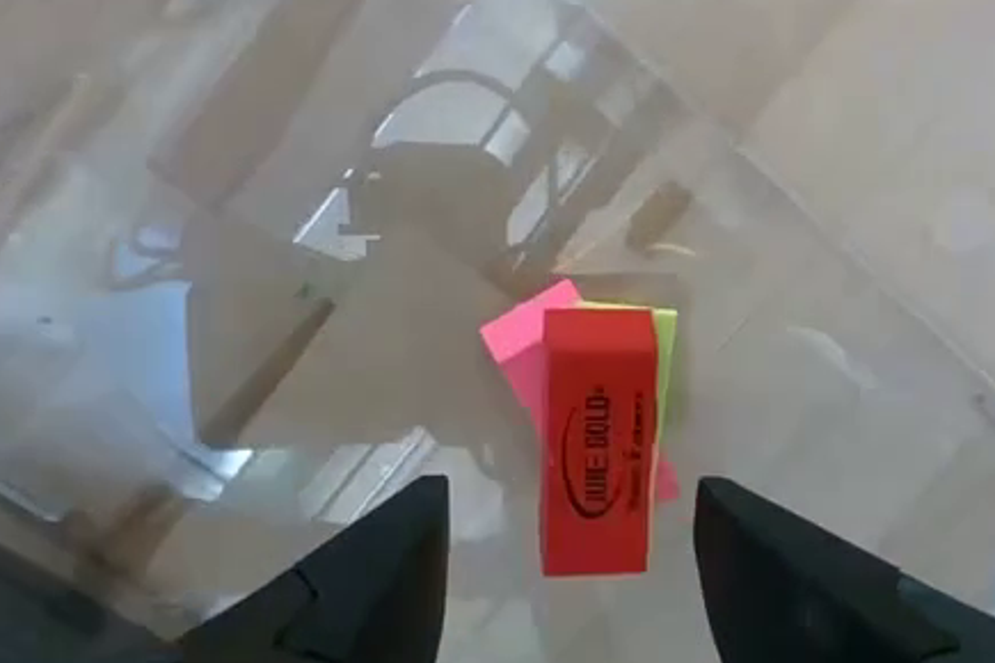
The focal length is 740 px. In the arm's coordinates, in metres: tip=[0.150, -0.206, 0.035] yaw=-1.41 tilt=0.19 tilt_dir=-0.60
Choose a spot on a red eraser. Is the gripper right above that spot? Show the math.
Red eraser: pixel (598, 446)
Spot straight below the gripper: (558, 467)
Gap right in the image ≈ 0.008 m
Gap up in the image ≈ 0.004 m
Image right, in the arm's axes = (cos(yaw), sin(yaw)) = (cos(-1.41), sin(-1.41)) = (0.160, -0.987)
Image up, in the arm's axes = (-sin(yaw), cos(yaw)) = (0.987, 0.160)
Move = gap right × image right + gap up × image up = 0.008 × (0.160, -0.987) + 0.004 × (0.987, 0.160) = (0.005, -0.007) m
New position = tip + move = (0.150, -0.206) + (0.005, -0.007) = (0.155, -0.213) m
Length of the move = √(0.005² + (-0.007)²) = 0.009 m
Lined up (within 0.02 m)? 0.009 < 0.02, so yes
